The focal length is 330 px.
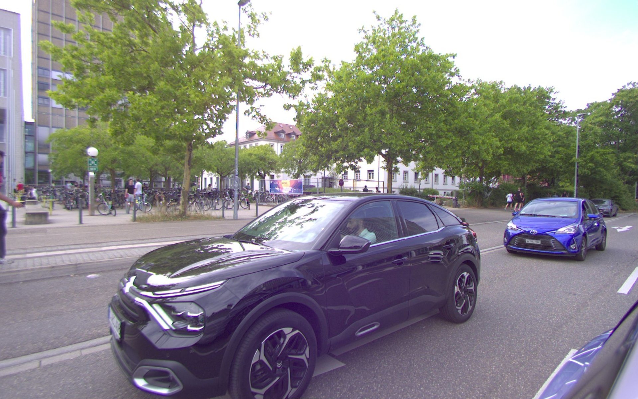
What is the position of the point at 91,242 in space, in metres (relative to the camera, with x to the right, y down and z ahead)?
(-5.08, 1.03, 7.52)

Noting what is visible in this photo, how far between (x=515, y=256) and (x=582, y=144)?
29888 millimetres

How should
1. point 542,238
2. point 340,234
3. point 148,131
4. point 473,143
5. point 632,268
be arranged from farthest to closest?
point 473,143, point 148,131, point 542,238, point 632,268, point 340,234

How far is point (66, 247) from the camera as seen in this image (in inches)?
270

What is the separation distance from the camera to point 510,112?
2777cm

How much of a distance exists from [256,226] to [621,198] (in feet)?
153

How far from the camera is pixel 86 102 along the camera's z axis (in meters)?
9.11

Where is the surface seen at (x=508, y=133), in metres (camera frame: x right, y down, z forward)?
(15.68, -4.85, 26.64)

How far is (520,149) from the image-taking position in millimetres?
25943

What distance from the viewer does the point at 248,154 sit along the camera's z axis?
35.7m

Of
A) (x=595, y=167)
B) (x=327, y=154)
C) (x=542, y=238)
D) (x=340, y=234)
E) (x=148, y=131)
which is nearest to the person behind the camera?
(x=340, y=234)

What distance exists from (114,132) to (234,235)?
10125 millimetres

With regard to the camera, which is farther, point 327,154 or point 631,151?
point 631,151

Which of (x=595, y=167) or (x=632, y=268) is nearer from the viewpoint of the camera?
(x=632, y=268)

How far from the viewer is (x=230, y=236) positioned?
3.71m

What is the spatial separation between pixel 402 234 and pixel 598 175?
37.7 metres

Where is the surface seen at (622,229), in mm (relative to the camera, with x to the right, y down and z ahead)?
(13612, 1457, 14575)

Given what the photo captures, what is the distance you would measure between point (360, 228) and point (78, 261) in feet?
17.2

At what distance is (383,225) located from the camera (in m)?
3.54

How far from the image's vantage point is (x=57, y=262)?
5723 millimetres

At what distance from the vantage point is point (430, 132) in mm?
17853

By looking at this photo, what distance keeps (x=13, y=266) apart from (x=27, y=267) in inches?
10.6

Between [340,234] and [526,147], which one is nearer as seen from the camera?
[340,234]
